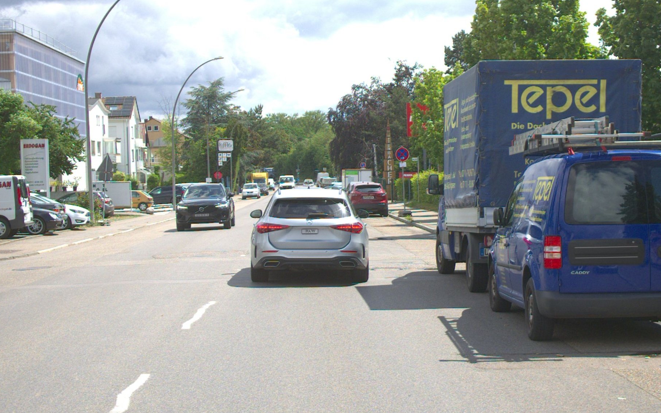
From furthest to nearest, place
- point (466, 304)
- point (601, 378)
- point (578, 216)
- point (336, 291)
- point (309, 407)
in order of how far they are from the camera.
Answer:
point (336, 291) > point (466, 304) > point (578, 216) > point (601, 378) > point (309, 407)

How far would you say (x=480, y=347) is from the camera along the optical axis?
462 inches

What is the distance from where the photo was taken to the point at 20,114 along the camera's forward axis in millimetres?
63262

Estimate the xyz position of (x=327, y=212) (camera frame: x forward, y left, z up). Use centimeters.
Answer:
(1845, 4, -8)

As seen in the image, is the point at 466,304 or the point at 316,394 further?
the point at 466,304

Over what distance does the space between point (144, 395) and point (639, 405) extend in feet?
11.5

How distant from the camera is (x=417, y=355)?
36.6 feet

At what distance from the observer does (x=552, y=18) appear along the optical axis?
36.1 m

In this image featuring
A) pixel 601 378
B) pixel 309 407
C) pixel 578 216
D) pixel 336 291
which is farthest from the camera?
pixel 336 291

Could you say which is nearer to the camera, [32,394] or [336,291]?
[32,394]

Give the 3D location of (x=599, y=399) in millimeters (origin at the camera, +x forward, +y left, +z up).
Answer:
(8799, -1900, -1350)

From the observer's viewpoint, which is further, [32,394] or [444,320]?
[444,320]

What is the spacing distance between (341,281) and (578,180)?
859cm

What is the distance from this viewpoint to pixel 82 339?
12567mm

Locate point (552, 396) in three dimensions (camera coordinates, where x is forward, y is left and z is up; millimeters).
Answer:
(9025, -1610, -1363)

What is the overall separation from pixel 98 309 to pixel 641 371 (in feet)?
25.0

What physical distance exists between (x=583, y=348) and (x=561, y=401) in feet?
9.27

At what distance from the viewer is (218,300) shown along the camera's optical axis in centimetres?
1630

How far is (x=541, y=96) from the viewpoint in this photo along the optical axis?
15952 millimetres

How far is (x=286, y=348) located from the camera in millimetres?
11748

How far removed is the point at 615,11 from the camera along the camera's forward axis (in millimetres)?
32114

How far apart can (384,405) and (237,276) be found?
39.4 feet

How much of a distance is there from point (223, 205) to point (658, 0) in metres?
19.0
